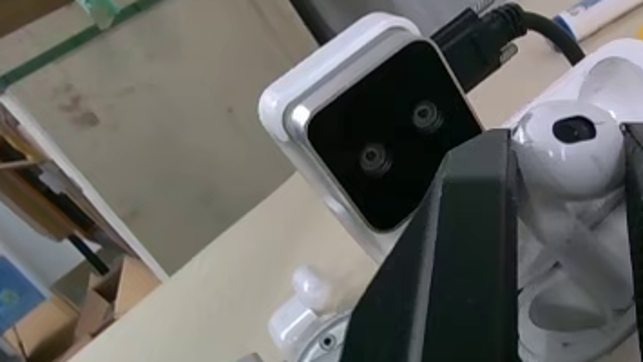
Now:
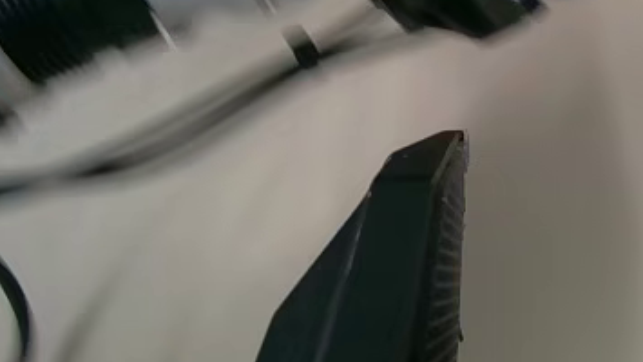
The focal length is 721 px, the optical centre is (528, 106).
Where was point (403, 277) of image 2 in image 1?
on the gripper
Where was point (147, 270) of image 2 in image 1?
out of view
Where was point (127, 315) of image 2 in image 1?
out of view
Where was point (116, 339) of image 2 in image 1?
out of view
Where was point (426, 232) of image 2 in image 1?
on the gripper
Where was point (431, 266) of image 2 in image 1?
on the gripper
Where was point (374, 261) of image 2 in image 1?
on the gripper
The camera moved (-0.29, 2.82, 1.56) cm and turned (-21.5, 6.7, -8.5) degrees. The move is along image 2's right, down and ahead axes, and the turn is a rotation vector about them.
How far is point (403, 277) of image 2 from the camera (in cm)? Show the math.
Match in image 1: it moves with the camera, so can't triangulate
Depth ≈ 6.4 cm
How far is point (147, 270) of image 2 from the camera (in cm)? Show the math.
Match in image 1: out of view, so can't triangulate
Depth ≈ 29.0 cm
